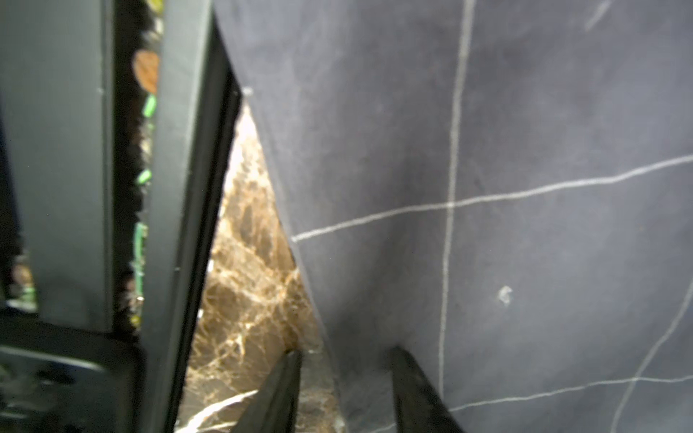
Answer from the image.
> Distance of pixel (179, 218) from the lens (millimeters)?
61 millimeters
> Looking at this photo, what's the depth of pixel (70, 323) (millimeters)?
82 millimeters
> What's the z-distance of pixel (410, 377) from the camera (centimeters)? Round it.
7 centimeters
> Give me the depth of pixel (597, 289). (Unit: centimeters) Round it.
8 centimeters
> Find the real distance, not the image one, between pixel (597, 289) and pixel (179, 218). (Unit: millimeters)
134 millimeters
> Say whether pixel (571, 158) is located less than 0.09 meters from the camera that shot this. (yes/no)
yes
